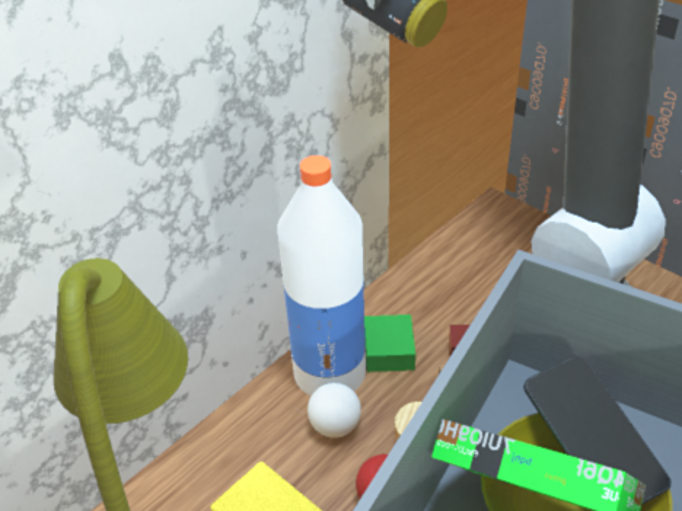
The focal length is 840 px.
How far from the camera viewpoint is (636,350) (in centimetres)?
91.6

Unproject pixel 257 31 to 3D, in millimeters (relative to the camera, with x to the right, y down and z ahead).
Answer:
(-107, -285, 1068)

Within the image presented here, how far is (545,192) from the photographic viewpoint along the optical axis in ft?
4.28

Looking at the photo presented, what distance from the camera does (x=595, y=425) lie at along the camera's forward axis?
34.32 inches

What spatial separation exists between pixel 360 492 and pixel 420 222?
5.355 ft

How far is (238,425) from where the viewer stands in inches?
38.44

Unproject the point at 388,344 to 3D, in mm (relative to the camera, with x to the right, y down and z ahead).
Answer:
(57, 107, 1019)

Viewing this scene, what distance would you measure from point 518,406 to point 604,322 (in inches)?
5.68

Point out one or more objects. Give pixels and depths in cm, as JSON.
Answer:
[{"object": "bottle", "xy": [322, 281], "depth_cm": 86.9}, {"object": "box", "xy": [541, 470], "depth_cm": 74.9}, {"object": "jar", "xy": [400, 8], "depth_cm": 100.0}, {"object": "ball", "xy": [334, 409], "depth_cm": 92.2}]

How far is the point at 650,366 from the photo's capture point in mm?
920

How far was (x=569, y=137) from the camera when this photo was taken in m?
0.90

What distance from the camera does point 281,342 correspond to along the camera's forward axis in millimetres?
1444

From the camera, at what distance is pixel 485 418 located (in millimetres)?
969
